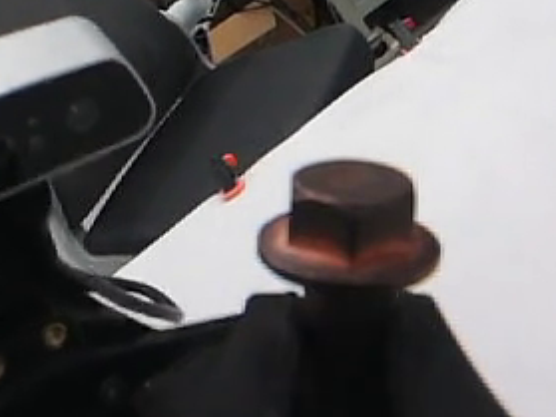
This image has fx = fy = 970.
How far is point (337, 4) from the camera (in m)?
2.579
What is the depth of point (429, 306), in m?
0.113
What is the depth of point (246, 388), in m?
0.092
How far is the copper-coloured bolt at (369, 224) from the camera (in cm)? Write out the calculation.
Real size ≈ 1.6 cm
Edges: (274, 221), (422, 227)
Size in the image = √((422 − 274)² + (227 − 221)²) = 148 px
Depth = focal length × real size / size in the image = 970 × 1.6 / 148 = 10.5 cm
